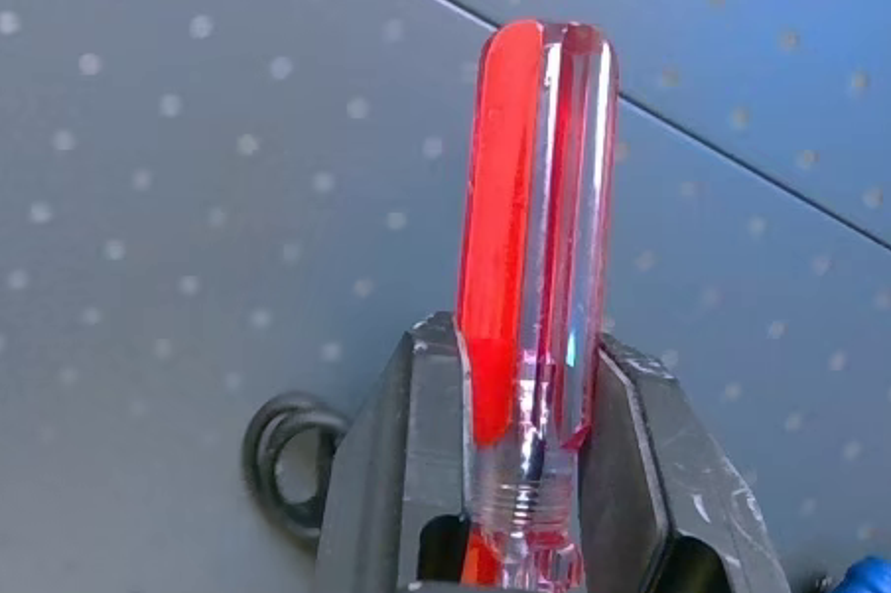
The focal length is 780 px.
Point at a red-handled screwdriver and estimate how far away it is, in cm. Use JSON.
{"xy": [533, 257], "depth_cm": 11.6}
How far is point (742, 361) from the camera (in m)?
0.247
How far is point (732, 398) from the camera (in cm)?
25.1
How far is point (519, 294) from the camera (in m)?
0.116
